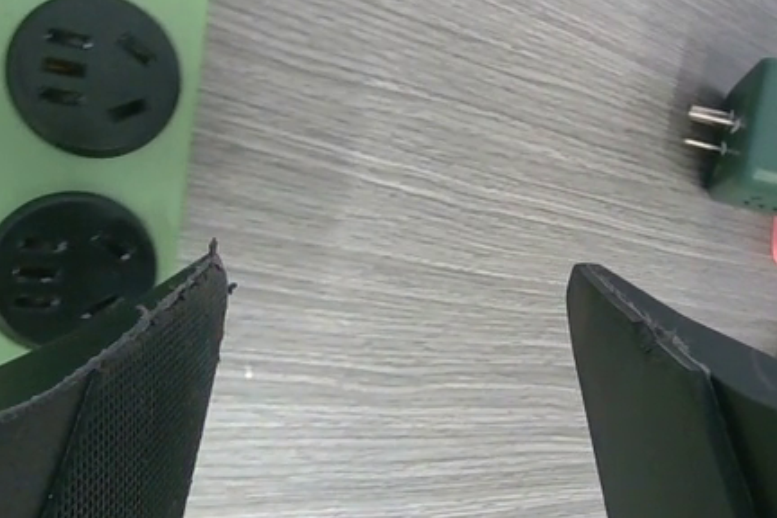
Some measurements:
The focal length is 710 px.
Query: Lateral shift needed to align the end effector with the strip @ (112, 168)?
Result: 0.066 metres left
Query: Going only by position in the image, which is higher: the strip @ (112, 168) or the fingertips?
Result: the strip @ (112, 168)
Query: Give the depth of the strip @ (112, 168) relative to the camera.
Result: 0.161 metres
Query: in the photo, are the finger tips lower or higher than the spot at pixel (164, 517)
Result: higher
